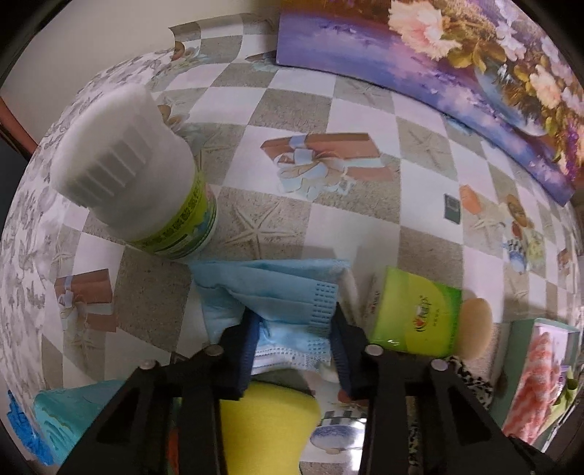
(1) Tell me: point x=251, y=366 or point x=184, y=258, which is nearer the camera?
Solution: Point x=251, y=366.
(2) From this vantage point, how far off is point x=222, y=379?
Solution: 6.6 centimeters.
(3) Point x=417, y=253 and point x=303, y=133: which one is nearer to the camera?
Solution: Point x=417, y=253.
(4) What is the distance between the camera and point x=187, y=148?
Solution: 8.9 centimeters.
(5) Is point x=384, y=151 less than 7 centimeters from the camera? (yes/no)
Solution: No.
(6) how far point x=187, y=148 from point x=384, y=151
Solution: 15.4 centimeters.
